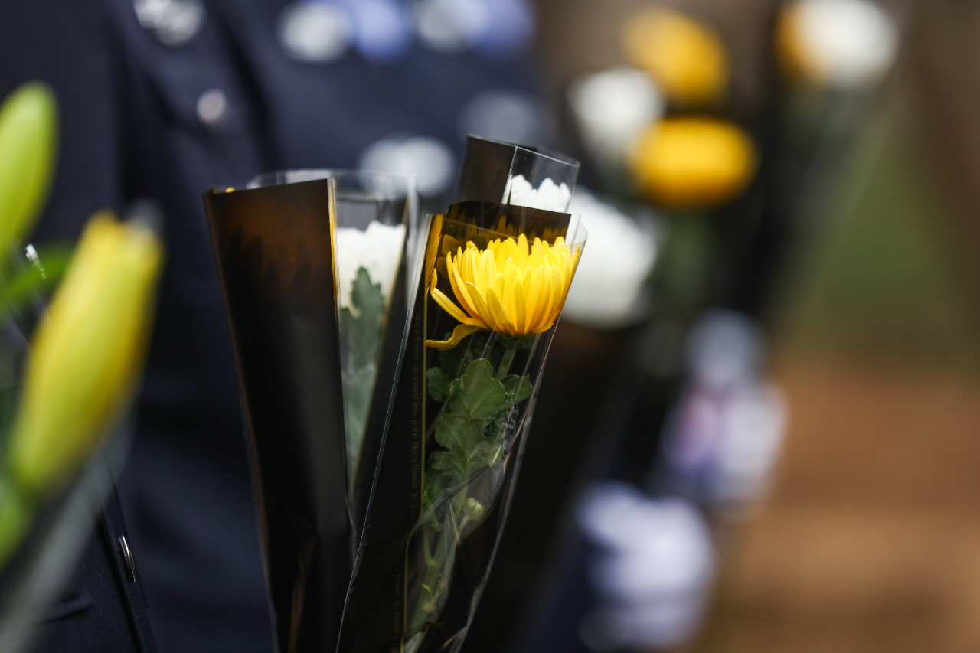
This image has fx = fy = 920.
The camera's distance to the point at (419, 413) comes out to 46.4 cm.
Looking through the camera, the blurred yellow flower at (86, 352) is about 36.0 cm away.
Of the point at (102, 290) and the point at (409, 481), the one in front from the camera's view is the point at (102, 290).
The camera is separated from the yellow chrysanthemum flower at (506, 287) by 43.6 cm.
